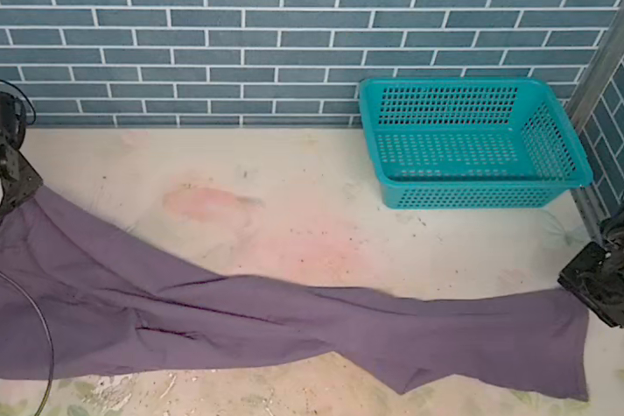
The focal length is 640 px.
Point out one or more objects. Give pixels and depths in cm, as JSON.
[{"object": "teal plastic basket", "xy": [427, 144], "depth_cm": 121.6}]
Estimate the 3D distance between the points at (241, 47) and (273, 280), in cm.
41.2
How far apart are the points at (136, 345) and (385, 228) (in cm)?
46.6
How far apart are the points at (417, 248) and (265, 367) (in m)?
0.339
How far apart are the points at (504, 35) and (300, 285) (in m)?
0.554
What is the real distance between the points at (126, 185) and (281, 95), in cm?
33.0
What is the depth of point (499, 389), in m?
0.917
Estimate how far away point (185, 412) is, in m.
0.890
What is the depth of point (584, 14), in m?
1.077
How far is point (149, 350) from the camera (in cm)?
88.7
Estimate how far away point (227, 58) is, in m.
1.149
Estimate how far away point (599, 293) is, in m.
0.816
